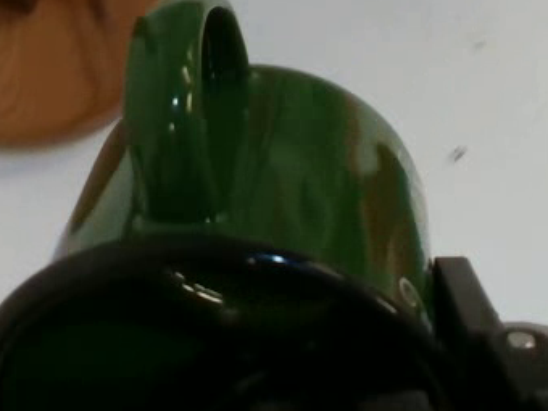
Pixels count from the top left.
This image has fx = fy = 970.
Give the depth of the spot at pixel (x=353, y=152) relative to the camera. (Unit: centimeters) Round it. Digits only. 17
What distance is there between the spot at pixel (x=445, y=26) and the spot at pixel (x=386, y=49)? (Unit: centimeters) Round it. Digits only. 3
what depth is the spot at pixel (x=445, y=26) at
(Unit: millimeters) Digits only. 432
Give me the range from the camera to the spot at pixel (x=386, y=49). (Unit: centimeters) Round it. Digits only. 43
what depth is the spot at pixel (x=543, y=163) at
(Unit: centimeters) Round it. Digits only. 42
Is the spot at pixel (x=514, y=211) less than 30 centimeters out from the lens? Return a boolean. false
